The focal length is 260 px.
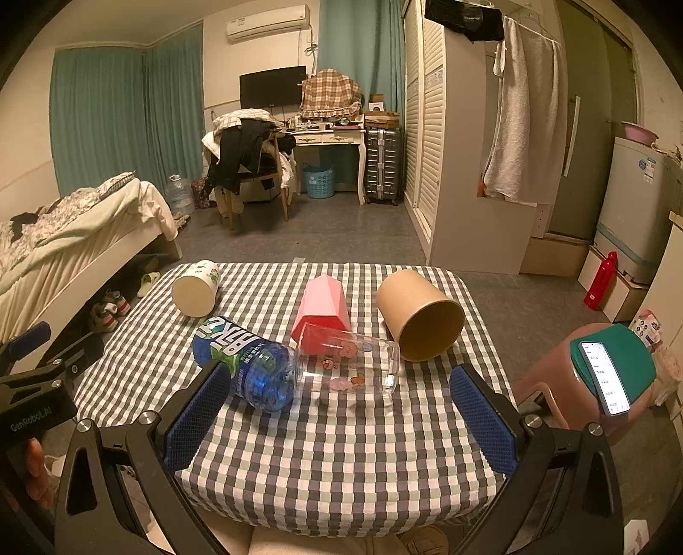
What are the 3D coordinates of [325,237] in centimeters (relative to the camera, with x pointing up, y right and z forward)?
(33.6, -11.6, 178.8)

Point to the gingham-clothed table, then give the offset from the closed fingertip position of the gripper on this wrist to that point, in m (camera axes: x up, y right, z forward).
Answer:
(342, 448), offset (-0.111, -0.001, 0.077)

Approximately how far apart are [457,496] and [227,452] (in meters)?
0.212

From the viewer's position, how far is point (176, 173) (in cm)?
277.0

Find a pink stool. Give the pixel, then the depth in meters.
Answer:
(551,389), 0.336 meters

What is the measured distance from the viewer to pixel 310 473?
0.185 metres

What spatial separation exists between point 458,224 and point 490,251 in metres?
0.268

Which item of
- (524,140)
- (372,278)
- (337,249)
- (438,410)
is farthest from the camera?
(337,249)

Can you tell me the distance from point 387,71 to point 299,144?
118.7cm

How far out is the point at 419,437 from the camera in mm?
211

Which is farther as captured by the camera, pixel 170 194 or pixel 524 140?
pixel 170 194

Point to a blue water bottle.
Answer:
[248, 363]

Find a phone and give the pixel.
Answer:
(604, 376)

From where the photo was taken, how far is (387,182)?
221.6 cm

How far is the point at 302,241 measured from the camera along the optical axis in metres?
1.735

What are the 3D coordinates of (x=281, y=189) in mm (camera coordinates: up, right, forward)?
(732, -457, 1863)

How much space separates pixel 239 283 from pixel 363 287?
211 mm

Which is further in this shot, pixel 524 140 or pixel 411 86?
pixel 411 86

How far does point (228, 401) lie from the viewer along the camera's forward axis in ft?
0.794

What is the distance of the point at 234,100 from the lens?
7.182 ft

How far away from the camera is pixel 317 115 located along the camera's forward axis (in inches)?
81.84
